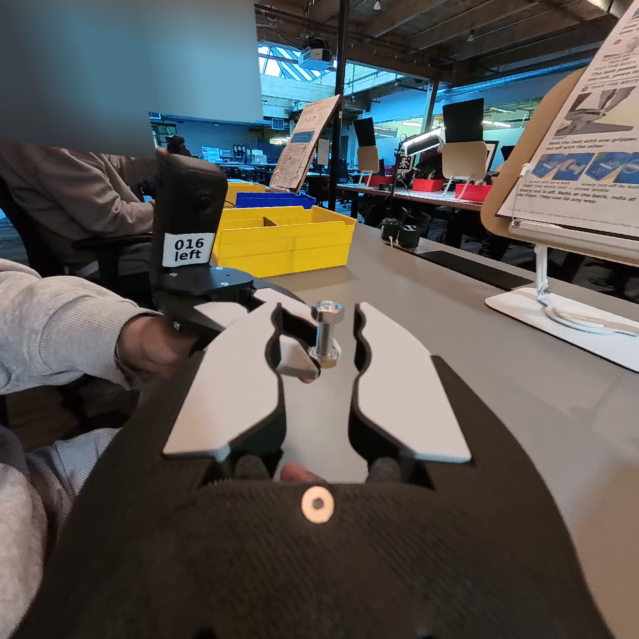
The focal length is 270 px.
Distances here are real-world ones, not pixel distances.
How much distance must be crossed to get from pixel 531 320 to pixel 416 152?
87.02 inches

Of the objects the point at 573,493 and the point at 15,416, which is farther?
the point at 15,416

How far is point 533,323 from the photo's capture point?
0.413 meters

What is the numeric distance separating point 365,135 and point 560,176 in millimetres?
2715

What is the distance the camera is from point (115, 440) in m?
0.065

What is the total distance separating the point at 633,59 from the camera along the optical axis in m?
0.329

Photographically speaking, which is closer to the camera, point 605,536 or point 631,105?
point 605,536

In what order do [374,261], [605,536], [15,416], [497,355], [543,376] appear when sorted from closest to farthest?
[605,536] → [543,376] → [497,355] → [374,261] → [15,416]

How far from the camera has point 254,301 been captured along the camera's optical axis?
20.2 centimetres

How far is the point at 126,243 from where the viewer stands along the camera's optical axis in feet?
2.733

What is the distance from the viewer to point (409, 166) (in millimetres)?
2638

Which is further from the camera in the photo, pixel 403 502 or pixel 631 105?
pixel 631 105

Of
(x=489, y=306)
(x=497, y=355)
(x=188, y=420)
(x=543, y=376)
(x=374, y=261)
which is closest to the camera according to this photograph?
(x=188, y=420)

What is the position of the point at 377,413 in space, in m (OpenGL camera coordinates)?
(0.016, -0.026, -0.073)

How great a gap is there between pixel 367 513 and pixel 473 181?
2.432 metres

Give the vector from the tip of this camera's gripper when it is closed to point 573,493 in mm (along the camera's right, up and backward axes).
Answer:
(190, -137, -54)

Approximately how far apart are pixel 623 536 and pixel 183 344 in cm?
33.2

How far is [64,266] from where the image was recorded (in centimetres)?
91.1

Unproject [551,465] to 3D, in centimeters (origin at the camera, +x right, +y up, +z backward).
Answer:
(18.9, -11.9, -21.8)

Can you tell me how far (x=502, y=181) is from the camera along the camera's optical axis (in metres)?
0.424

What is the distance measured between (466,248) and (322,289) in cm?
259.4

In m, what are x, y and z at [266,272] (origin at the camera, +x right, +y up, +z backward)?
(-0.106, 0.095, -0.540)

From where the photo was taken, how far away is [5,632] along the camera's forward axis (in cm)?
12.6

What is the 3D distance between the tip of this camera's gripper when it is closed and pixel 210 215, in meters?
0.128

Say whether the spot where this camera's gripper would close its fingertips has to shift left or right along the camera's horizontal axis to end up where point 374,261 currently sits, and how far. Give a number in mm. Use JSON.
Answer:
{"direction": "right", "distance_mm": 137}

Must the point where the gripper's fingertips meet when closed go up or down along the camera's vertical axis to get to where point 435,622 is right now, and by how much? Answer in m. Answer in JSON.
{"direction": "down", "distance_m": 0.050}

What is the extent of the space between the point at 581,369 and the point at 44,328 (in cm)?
57.2
